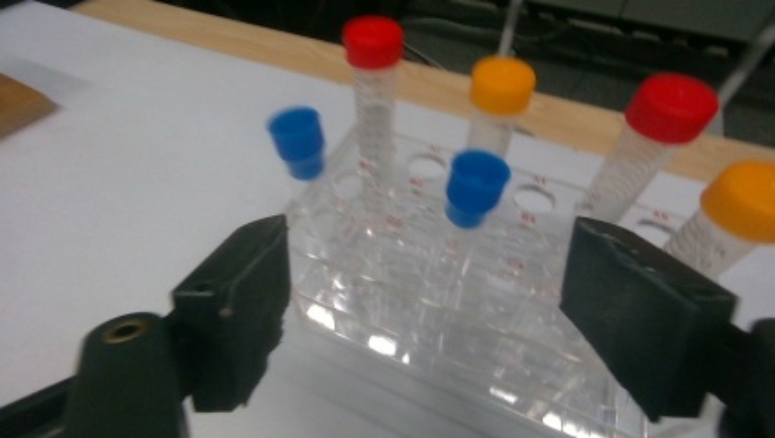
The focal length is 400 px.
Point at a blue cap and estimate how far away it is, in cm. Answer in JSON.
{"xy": [295, 123], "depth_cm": 12.1}
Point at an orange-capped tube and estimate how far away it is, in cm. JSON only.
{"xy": [501, 77], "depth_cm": 13.1}
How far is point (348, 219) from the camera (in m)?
0.157
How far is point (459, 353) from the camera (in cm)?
19.0
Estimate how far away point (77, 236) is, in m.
0.237
